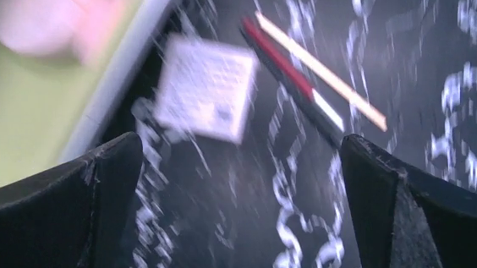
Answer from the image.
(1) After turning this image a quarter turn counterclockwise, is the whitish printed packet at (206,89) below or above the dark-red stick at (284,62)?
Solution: below
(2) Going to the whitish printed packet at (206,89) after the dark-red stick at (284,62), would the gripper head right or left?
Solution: left
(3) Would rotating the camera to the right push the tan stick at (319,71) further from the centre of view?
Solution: no
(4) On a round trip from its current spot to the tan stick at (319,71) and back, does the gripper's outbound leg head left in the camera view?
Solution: no
